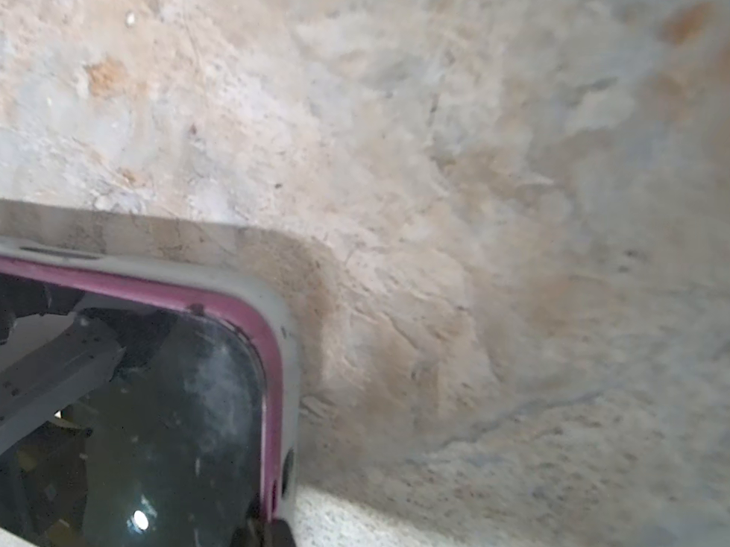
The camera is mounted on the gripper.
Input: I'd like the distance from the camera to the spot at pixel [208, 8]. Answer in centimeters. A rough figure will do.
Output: 8 cm
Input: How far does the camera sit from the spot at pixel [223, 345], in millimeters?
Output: 88 mm
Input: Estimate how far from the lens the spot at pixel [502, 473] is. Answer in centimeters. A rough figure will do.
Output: 10 cm
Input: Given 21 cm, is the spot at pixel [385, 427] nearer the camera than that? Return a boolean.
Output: true
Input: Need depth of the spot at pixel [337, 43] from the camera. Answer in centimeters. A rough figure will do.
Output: 8 cm
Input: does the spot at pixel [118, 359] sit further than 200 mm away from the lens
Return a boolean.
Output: false
